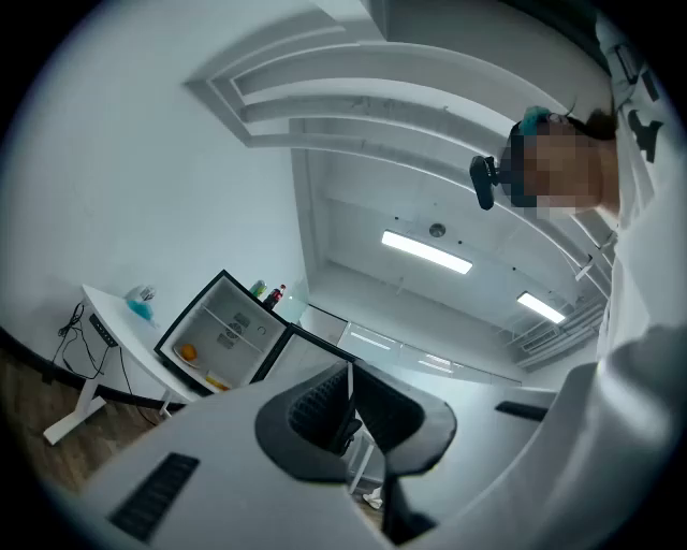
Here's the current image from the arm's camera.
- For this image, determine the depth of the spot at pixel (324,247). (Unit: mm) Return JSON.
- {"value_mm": 3151}
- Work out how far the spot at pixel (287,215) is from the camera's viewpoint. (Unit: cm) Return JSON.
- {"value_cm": 175.3}
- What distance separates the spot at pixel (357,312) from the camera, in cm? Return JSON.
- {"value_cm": 295.1}
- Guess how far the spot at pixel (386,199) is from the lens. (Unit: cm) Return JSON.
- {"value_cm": 208.0}
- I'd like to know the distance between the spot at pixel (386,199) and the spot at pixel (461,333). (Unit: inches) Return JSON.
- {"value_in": 109.9}
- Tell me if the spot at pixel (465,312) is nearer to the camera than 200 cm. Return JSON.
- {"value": false}
